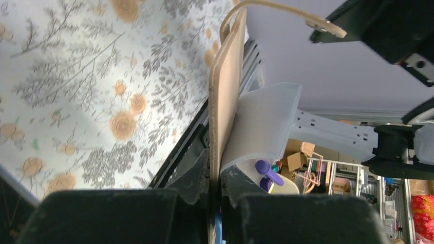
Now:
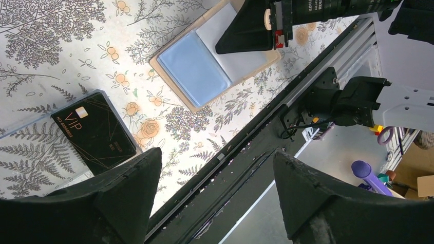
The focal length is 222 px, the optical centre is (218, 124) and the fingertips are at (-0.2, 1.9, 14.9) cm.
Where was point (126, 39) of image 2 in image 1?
[11, 76]
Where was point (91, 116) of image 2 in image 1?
out of view
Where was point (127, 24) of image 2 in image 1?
[10, 55]
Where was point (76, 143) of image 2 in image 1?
out of view
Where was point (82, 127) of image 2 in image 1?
out of view
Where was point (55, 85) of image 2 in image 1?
out of view
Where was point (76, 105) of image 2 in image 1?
out of view
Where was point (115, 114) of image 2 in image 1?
[7, 179]
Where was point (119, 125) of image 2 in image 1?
[14, 194]
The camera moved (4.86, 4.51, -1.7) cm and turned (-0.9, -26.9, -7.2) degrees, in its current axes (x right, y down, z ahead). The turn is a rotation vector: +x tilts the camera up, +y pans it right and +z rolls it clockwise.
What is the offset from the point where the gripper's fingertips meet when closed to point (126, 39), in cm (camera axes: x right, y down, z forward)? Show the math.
Match in image 1: (11, 76)
Lens distortion: small
Without the rotation = (11, 76) rotated by (0.9, 26.9, 7.2) degrees = (159, 70)
Disparity in x = 159 - 126 = 33 px
Pixels from centre = 159 - 218 = -59 px
Depth = (focal length * move right - pixels from centre * move ahead) / disparity = (222 * 4.86 - (-59) * (-1.7)) / 33 = (1078.92 - 100.3) / 33 = 978.62 / 33 = 29.7 cm
Right of the camera ~ -12.6 cm
Down from the camera ~ -11.6 cm
From the fingertips = (right, down, depth) - fingertips = (-12.6, -11.6, 29.7) - (-0.2, 1.9, 14.9) = (-12.4, -13.5, 14.8) cm
Between the fingers? no
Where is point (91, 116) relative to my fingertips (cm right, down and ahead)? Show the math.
Match in image 1: out of view, so can't triangulate
Estimated depth ~ 24.8 cm
Right of the camera ~ -14.4 cm
Down from the camera ~ -0.9 cm
From the fingertips = (right, down, depth) - fingertips = (-14.4, -0.9, 24.8) - (-0.2, 1.9, 14.9) = (-14.2, -2.8, 9.9) cm
Between the fingers? no
